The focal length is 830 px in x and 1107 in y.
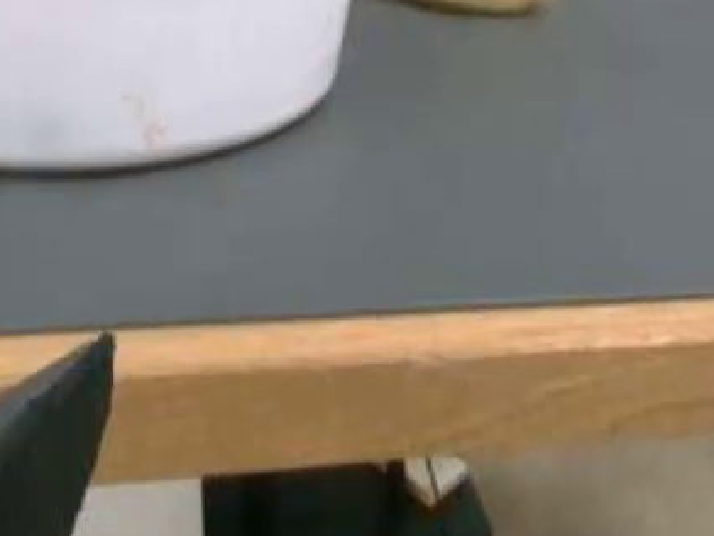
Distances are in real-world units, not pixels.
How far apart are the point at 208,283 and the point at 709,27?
350mm

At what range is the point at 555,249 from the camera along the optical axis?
25.6 centimetres

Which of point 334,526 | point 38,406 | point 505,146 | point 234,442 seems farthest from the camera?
point 334,526

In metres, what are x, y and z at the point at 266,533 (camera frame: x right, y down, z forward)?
(-0.135, 0.298, 1.209)

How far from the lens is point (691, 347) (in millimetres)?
233

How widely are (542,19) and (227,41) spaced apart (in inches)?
9.20

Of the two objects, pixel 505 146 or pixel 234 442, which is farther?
pixel 505 146

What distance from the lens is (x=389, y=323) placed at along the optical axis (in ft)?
0.728

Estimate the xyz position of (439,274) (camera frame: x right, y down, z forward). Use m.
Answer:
(0.024, 0.002, 0.240)

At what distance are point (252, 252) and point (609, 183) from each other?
5.25 inches

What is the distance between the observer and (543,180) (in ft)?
0.959

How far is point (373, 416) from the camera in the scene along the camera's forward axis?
0.725ft

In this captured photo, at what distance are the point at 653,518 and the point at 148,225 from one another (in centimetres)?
134.5

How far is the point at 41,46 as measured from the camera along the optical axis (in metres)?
0.237

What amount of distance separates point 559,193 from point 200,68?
123 millimetres

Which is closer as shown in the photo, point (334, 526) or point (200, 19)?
point (200, 19)

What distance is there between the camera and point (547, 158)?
308mm

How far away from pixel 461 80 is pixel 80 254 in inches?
7.38

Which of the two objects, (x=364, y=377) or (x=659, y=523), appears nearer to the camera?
(x=364, y=377)

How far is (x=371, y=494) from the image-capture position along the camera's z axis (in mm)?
1296

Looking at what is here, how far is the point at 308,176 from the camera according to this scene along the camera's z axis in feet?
0.914

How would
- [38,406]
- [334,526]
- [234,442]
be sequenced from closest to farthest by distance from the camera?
[38,406]
[234,442]
[334,526]

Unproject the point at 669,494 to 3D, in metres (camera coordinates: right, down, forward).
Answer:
(0.567, 0.309, 1.468)
